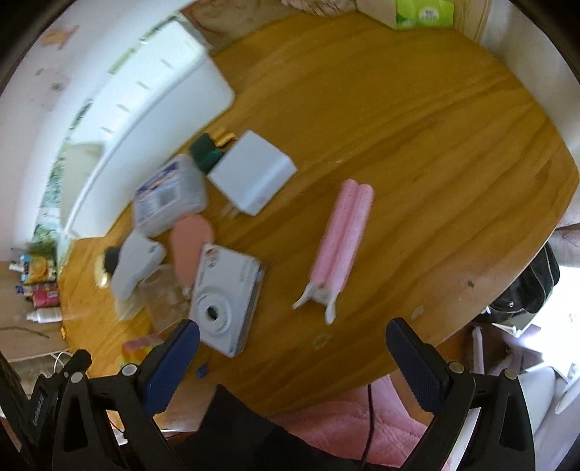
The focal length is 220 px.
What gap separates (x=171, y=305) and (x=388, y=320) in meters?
0.218

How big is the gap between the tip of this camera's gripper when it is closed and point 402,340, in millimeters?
64

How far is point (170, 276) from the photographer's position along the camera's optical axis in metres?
0.214

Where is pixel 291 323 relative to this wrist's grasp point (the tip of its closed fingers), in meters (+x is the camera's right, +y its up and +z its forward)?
(-0.003, -0.023, 0.062)

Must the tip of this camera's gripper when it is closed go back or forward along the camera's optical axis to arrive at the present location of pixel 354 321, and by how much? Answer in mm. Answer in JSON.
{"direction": "forward", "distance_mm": 49}

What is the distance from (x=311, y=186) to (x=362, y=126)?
79mm

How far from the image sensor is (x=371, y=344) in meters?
0.173

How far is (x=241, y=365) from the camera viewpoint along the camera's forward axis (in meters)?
0.204

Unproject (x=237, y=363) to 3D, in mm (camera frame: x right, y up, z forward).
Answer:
(-57, -110, 205)

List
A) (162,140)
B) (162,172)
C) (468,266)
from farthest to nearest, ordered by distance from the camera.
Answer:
(162,172) → (162,140) → (468,266)

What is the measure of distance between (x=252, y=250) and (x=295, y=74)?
0.208 meters

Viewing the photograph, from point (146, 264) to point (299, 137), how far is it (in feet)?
0.676

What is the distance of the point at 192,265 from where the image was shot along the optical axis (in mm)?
200

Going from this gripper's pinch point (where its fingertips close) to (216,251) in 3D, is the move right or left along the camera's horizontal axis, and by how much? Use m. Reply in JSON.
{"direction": "left", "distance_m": 0.069}

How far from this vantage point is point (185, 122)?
0.560ft

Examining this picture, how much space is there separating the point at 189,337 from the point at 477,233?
0.758 feet

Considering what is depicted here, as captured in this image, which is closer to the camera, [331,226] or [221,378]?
[331,226]

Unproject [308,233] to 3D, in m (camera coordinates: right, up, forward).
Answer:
(0.013, 0.019, 0.190)

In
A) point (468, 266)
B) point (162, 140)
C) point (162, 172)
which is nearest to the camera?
point (468, 266)

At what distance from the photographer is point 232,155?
17.4cm

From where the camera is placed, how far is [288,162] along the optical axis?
0.168 m

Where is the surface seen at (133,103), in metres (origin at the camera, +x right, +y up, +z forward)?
(-0.294, 0.280, 0.257)

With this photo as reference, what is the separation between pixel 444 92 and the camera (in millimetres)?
154

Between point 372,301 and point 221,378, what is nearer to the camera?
point 372,301

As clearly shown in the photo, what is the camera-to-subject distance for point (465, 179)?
15.3 centimetres

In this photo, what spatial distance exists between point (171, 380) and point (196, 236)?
0.151 m
